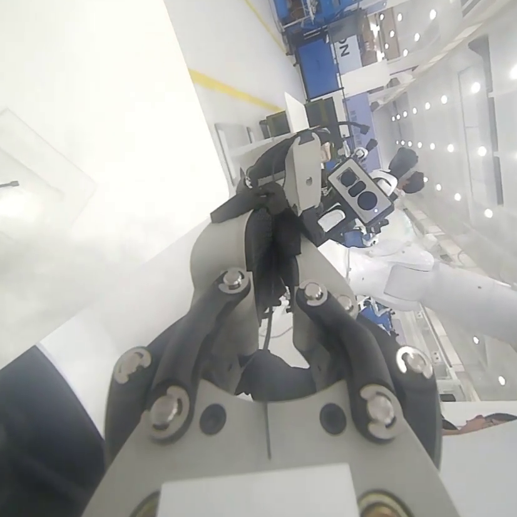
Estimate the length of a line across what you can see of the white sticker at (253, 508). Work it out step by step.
True size: about 3.4 cm
Opposite edges: (159, 508), (357, 508)
Size in pixels = 357 - 159 = 198 px
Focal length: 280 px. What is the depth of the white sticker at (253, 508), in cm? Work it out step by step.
Depth = focal length * true size / size in pixels = 280 * 3.4 / 198 = 4.8 cm
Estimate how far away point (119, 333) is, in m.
1.006
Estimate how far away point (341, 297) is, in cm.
9.8
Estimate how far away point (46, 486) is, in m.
0.486
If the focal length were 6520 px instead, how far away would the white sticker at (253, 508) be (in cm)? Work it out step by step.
Depth = focal length * true size / size in pixels = 6520 * 3.4 / 198 = 112.0 cm
